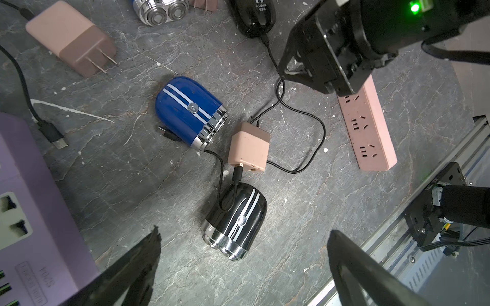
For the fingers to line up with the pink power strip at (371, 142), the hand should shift 18.9 cm right.
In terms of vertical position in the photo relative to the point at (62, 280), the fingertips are further up.
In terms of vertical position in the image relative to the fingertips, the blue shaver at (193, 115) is further up.
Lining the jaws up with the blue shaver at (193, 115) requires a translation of 5.0 cm left and 3.7 cm up.
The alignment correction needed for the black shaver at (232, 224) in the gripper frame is 1.2 cm left and 5.4 cm down.
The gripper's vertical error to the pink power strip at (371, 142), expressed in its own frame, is 2.2 cm down.
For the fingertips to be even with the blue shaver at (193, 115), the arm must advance 10.2 cm.
